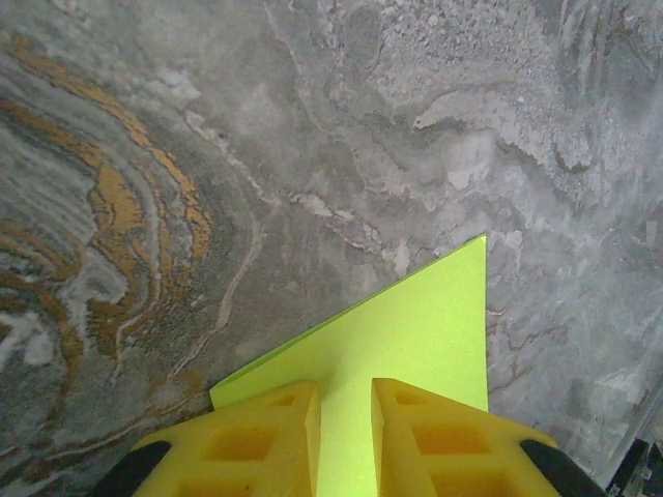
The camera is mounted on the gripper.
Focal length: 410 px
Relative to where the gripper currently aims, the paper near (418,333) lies 21 mm to the right and 0 mm up.
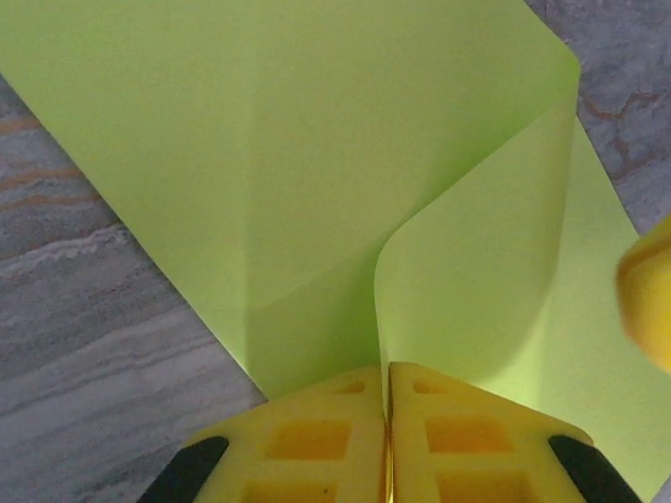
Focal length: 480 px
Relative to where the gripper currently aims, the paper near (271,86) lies 21 mm to the left and 55 mm up.
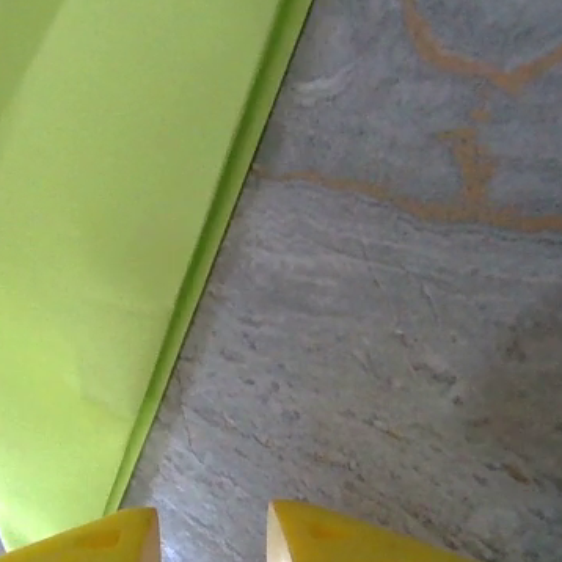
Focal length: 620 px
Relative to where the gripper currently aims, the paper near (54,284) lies 30 mm to the left and 26 mm up.
